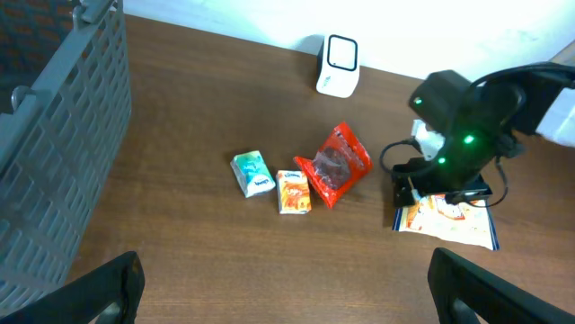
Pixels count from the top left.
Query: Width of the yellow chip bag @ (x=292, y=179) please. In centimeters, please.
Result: Maybe 5.2 centimeters.
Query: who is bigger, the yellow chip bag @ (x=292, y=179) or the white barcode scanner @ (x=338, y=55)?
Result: The white barcode scanner, I'd say.
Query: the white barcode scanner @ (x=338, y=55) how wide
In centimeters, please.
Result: Just about 9.3 centimeters.
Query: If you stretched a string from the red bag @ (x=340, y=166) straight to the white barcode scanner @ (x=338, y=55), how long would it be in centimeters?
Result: Straight line: 26.9 centimeters.
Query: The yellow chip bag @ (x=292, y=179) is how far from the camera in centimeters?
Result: I'd say 51.1 centimeters.
